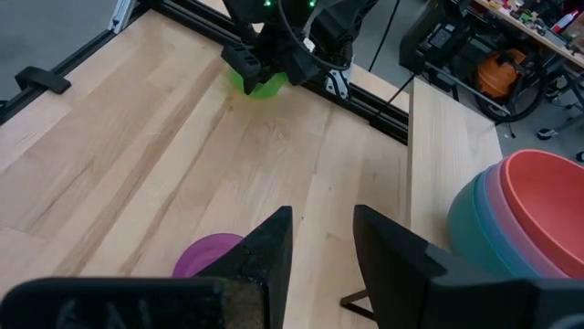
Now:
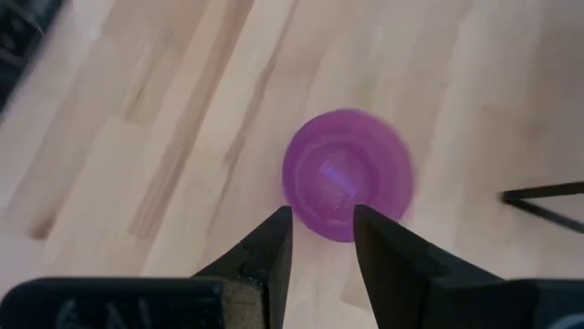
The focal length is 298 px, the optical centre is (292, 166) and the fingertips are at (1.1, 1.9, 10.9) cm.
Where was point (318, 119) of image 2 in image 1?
[206, 239]
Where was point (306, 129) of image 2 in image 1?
[196, 246]
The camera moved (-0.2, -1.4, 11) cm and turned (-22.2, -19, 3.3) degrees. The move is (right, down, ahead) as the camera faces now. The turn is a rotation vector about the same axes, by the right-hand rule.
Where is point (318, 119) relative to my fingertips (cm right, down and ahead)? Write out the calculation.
Match in image 1: (206, 239)
Lens distortion: small
With the camera's turn undone = (206, 239) rotated by (22.2, 19, -3.3) degrees = (310, 122)
Shift in x = 310 - 318 = -8 px, too small to triangulate
Depth by eye ≈ 30.4 cm
Right of the camera = (x - centre x) * depth / focal length = (318 - 292) * 30.4 / 298 = 2.7 cm
Down from the camera = (y - centre y) * depth / focal length = (119 - 166) * 30.4 / 298 = -4.8 cm
Offset = (right, down, depth) - fingertips = (2.7, -4.8, 30.4) - (1.1, 1.9, 10.9) = (1.6, -6.7, 19.5) cm
Between the fingers? no
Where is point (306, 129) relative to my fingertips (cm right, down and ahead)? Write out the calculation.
Match in image 1: (196, 246)
Lens distortion: small
With the camera's turn undone = (196, 246) rotated by (22.2, 19, -3.3) degrees = (301, 129)
Shift in x = 301 - 306 = -5 px, too small to triangulate
Depth by eye ≈ 30.0 cm
Right of the camera = (x - centre x) * depth / focal length = (306 - 292) * 30.0 / 298 = 1.4 cm
Down from the camera = (y - centre y) * depth / focal length = (129 - 166) * 30.0 / 298 = -3.7 cm
Offset = (right, down, depth) - fingertips = (1.4, -3.7, 30.0) - (1.1, 1.9, 10.9) = (0.3, -5.6, 19.1) cm
Between the fingers? no
